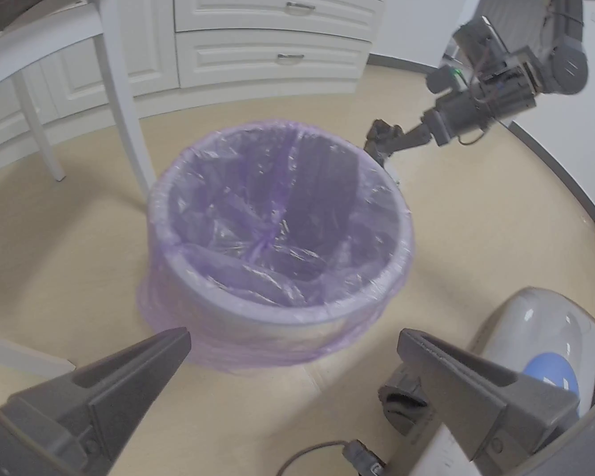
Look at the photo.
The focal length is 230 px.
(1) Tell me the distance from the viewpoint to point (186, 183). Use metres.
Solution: 0.210 metres
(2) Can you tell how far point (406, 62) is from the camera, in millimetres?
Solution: 1580 millimetres
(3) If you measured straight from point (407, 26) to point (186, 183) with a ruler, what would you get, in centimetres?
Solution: 214.1 centimetres
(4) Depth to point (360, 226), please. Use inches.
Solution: 9.1 inches
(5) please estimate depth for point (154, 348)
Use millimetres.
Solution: 70 millimetres
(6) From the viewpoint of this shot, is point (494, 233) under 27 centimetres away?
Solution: No
